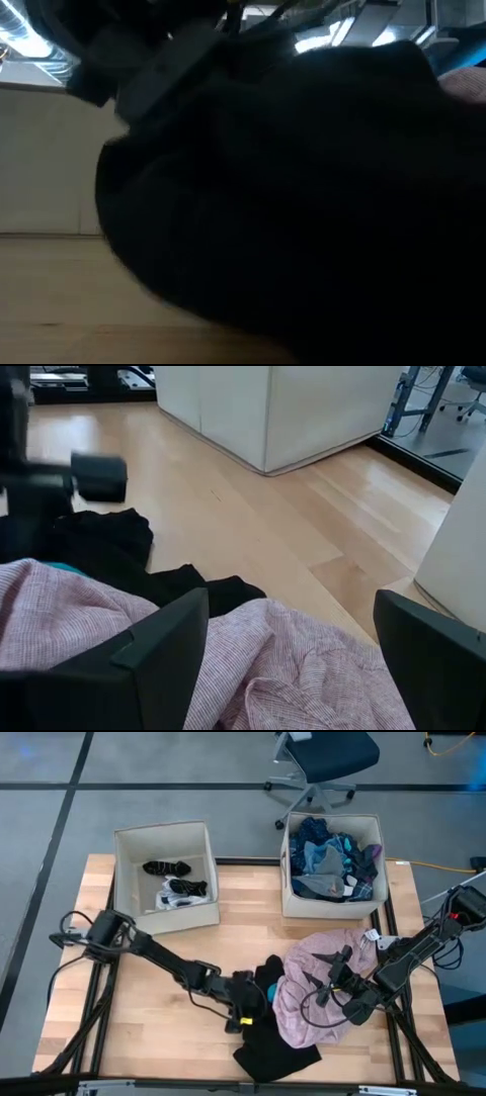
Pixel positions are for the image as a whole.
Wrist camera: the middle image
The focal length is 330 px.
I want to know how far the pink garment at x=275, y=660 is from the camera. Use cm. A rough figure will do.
Approx. 16 centimeters.

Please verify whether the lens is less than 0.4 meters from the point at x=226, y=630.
Yes.

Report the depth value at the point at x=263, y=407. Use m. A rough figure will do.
Approx. 0.38 meters.

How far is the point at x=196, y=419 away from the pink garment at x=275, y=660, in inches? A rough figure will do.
Approx. 17 inches.

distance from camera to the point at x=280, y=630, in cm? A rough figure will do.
Approx. 19 centimeters.

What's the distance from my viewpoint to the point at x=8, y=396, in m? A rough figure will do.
Approx. 0.18 meters.

